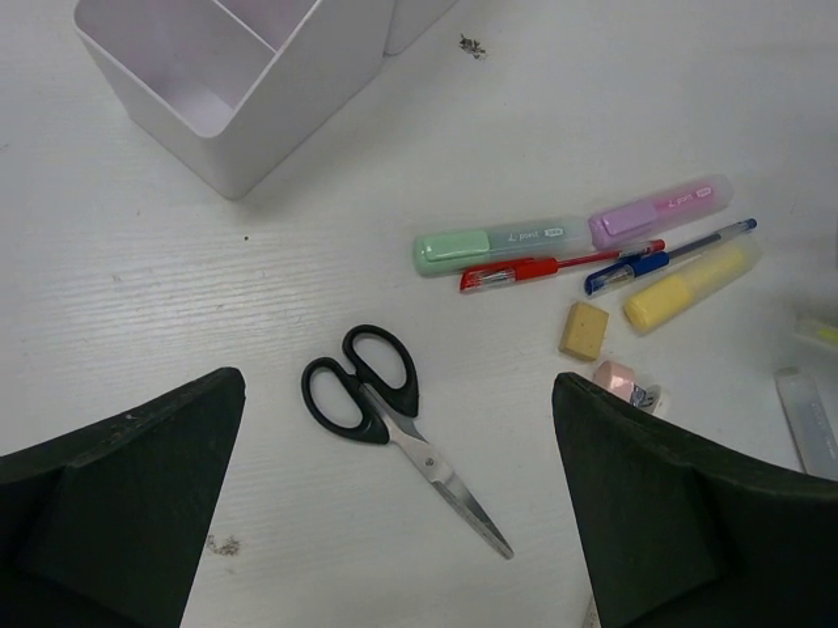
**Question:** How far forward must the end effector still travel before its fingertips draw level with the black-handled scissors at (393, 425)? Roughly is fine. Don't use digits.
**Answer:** Six centimetres.

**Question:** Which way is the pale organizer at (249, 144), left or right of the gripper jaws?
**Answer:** Left.

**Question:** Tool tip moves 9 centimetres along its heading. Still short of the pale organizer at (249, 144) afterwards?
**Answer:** Yes.

